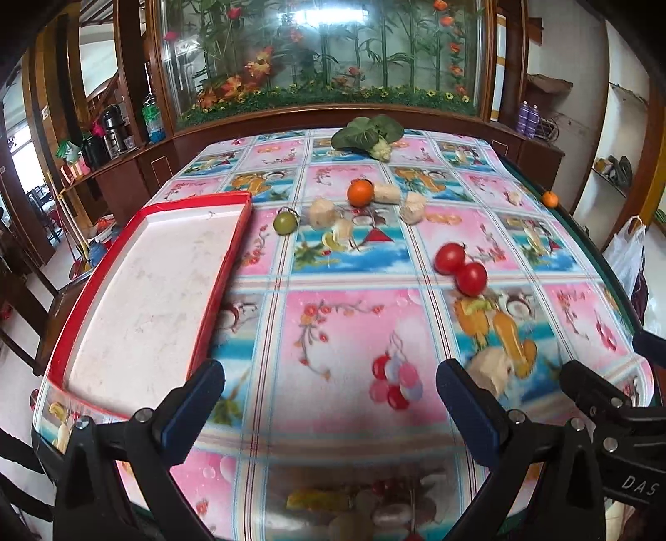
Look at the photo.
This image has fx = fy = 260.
Looking through the camera, the red-rimmed white tray seen at (150, 287) is about 236 millimeters away.
The Euclidean distance from the red-rimmed white tray seen at (150, 287) to pixel (245, 296) measures 123 millimeters.
The distance of pixel (463, 483) from pixel (530, 194) is about 515 millimeters.
Comparing pixel (352, 179) and pixel (245, 296), the more distant object is pixel (352, 179).
Pixel (197, 389) appears at a camera distance of 81 millimeters.
Of pixel (539, 352) and pixel (530, 194), the shallower in depth is pixel (539, 352).
